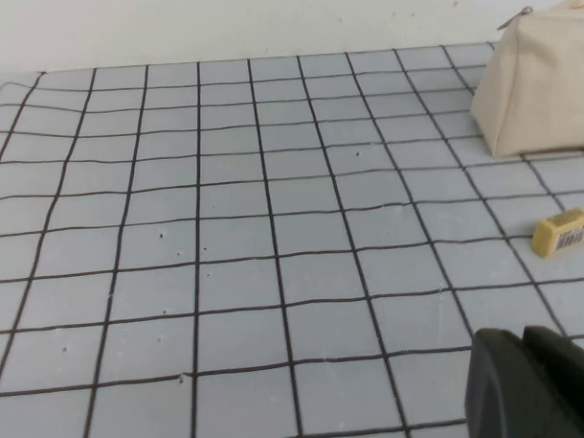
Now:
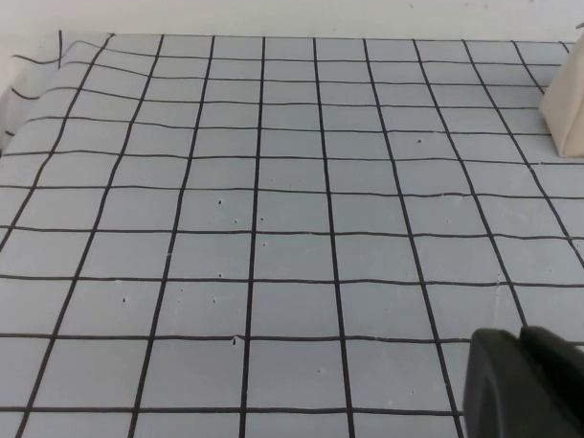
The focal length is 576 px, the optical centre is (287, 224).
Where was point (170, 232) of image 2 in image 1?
[111, 272]
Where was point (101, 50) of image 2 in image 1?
[31, 90]
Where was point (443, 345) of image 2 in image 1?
[391, 359]
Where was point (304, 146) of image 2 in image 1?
[245, 169]
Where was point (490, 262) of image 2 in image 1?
[432, 269]
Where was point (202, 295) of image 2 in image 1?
[146, 335]
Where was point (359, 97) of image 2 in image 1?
[296, 114]
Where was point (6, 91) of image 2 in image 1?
out of view
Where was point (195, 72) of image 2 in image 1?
[130, 103]
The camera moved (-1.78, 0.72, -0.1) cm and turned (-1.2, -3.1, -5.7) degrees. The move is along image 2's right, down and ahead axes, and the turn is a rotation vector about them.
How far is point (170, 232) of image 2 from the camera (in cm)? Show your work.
Same point in image 1: (111, 272)
Lens distortion: small
With the camera's turn undone = (111, 272) rotated by (1.2, 3.1, 5.7) degrees = (141, 243)
Disparity in x = 141 − 170 = -29 px
Pixels from centre = 141 − 287 = -146 px
Depth = (focal length × move right − pixels from centre × move ahead) ÷ disparity = (576 × (-1.78) − (-146) × (-0.1)) ÷ (-29) = (-1025.28 − 14.6) ÷ (-29) = -1039.88 ÷ (-29) = 35.9 cm
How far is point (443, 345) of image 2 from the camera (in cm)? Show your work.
Same point in image 1: (391, 359)
Lens distortion: small
With the camera's turn undone = (391, 359) rotated by (1.2, 3.1, 5.7) degrees = (409, 359)
Disparity in x = 409 − 443 = -34 px
Pixels from centre = 409 − 287 = 122 px
Depth = (focal length × move right − pixels from centre × move ahead) ÷ disparity = (576 × (-1.78) − 122 × (-0.1)) ÷ (-34) = (-1025.28 − (-12.2)) ÷ (-34) = -1013.08 ÷ (-34) = 29.8 cm
